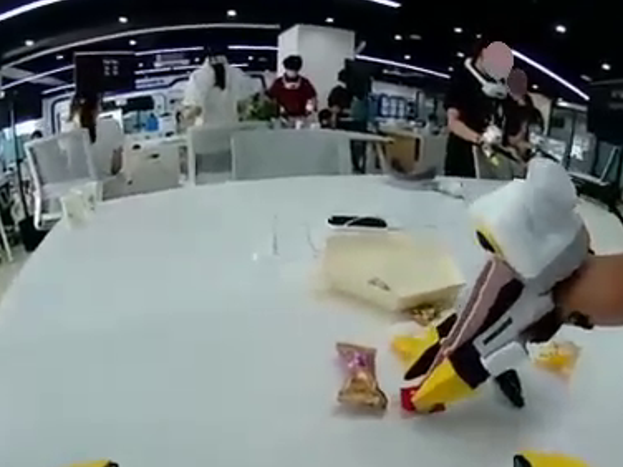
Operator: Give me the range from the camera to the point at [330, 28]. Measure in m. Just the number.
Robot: 5.485
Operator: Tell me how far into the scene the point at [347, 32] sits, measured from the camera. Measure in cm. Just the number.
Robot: 556.6
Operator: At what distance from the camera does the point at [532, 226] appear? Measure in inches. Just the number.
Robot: 7.7
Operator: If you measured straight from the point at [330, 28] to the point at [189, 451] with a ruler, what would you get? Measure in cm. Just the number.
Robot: 653.7
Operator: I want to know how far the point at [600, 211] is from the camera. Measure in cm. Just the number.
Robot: 134.6
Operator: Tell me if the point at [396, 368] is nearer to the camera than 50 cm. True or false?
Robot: true
